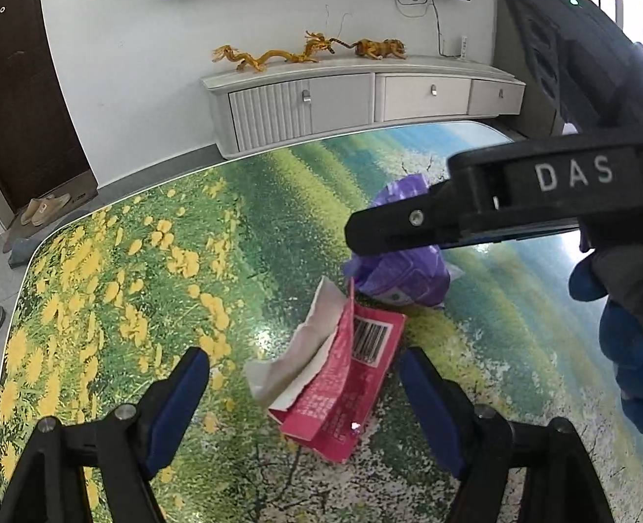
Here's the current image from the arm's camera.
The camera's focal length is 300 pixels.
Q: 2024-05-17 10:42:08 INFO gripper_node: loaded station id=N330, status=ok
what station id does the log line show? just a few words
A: station id N330
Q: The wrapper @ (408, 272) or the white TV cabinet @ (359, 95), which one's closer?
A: The wrapper.
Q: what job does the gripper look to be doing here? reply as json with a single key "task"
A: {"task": "picking up empty packaging from a table"}
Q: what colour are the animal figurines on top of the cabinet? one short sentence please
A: they're a golden orange colour.
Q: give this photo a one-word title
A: cleanup
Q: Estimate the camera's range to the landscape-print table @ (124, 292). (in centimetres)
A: 17.1 centimeters.
